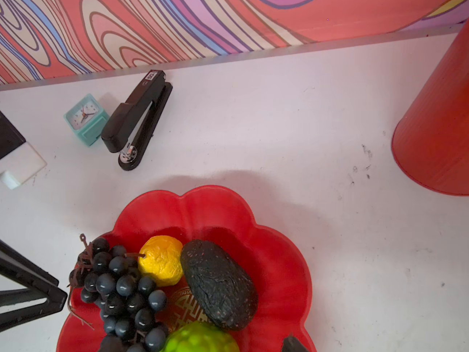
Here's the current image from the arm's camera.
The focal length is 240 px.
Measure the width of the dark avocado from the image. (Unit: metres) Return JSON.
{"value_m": 0.050}

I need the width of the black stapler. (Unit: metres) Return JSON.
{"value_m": 0.062}

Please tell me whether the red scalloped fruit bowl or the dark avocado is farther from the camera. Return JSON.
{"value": "red scalloped fruit bowl"}

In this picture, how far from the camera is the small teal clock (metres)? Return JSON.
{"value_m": 0.394}

